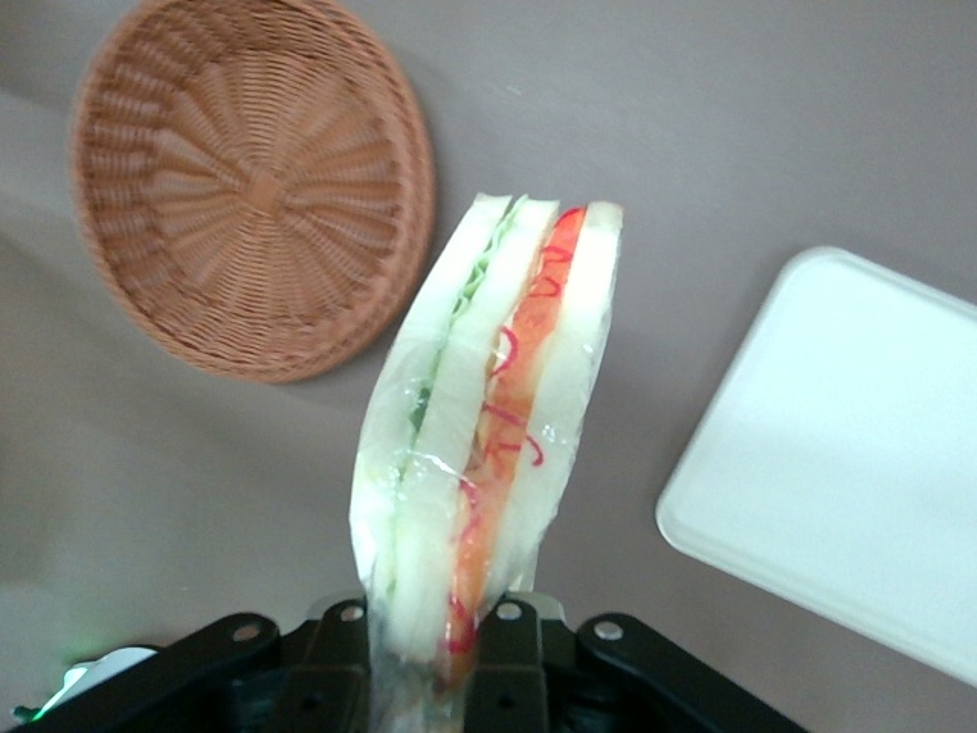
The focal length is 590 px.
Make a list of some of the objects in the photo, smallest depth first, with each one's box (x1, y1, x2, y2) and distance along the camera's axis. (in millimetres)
- white plastic tray: [658, 249, 977, 686]; 473 mm
- brown wicker basket: [72, 0, 434, 382]; 478 mm

